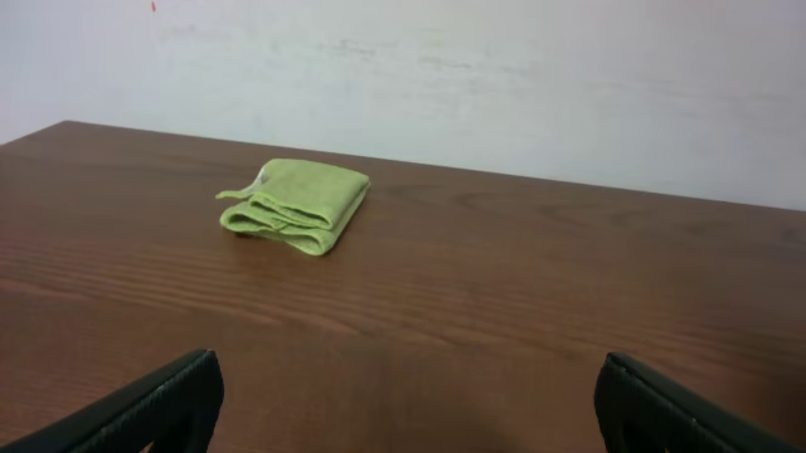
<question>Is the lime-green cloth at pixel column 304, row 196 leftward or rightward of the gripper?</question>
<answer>Left, as far as I can tell.</answer>
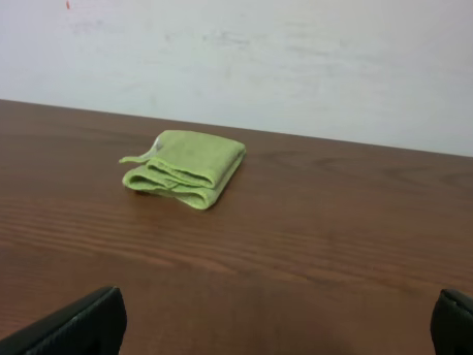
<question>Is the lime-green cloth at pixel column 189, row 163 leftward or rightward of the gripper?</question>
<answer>Left, as far as I can tell.</answer>
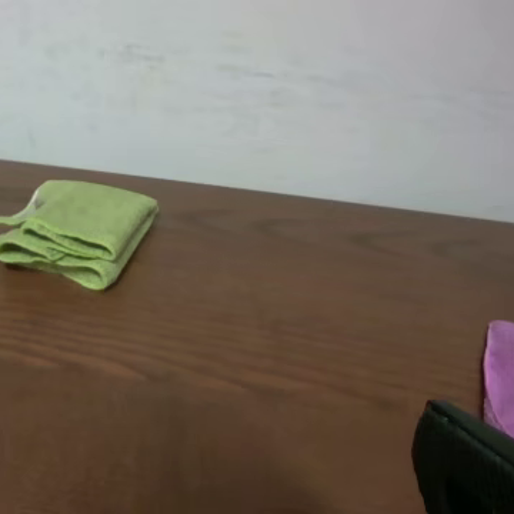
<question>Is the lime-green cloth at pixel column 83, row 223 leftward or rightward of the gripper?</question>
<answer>Left, as far as I can tell.</answer>
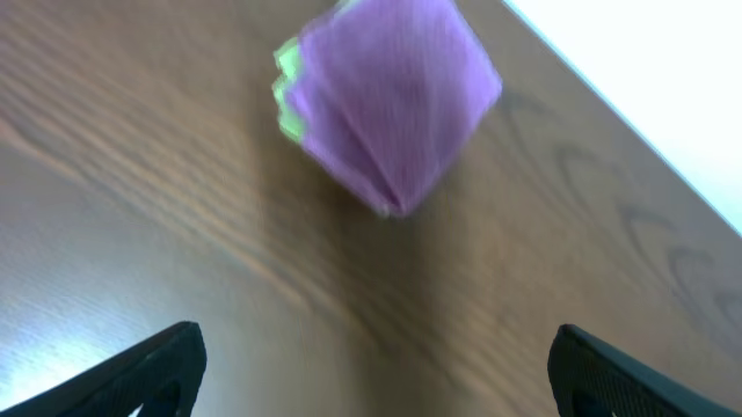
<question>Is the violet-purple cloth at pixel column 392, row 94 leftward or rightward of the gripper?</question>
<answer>Right, as far as I can tell.</answer>
